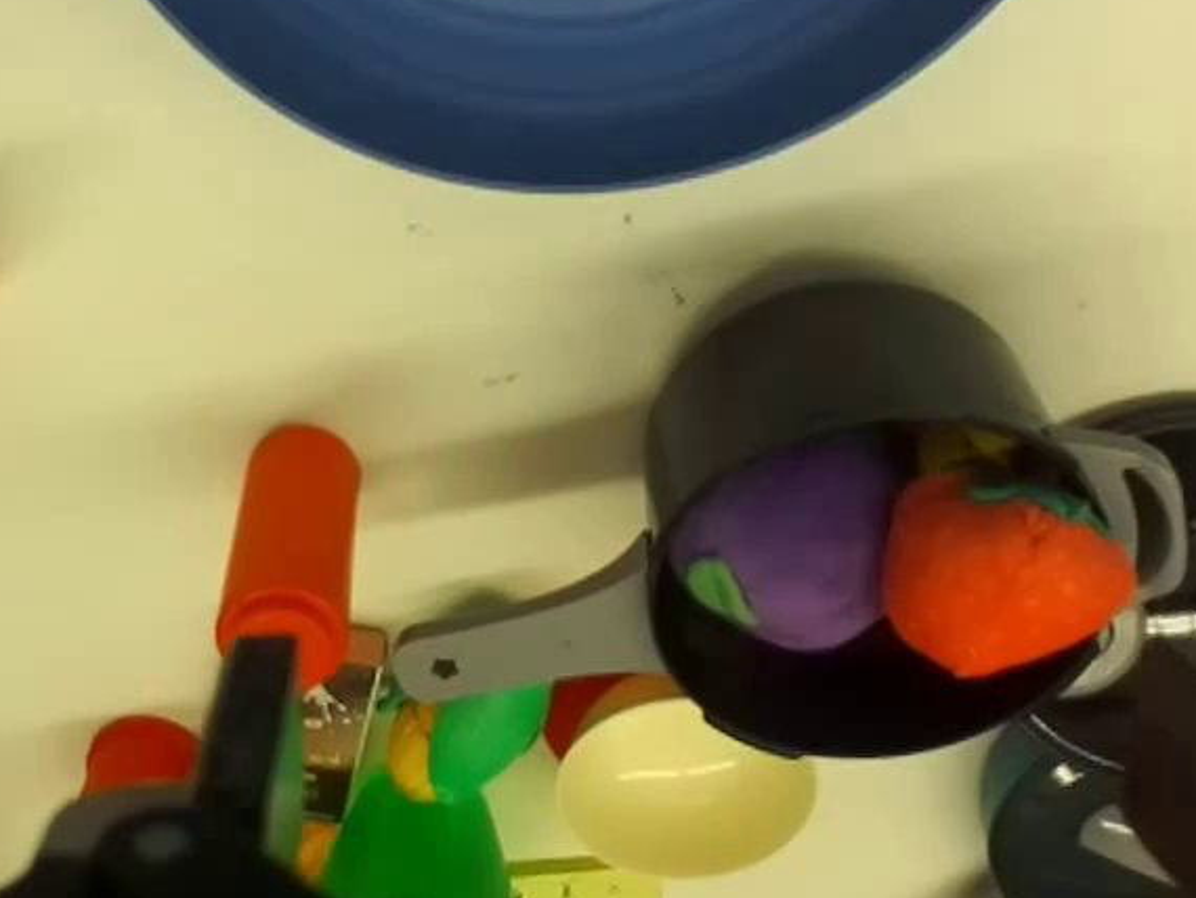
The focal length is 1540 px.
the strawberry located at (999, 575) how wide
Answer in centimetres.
Approximately 5 centimetres
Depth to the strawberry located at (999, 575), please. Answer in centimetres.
Approximately 36 centimetres
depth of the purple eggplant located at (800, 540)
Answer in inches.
Approximately 15 inches
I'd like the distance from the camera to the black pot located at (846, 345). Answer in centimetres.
Approximately 39 centimetres
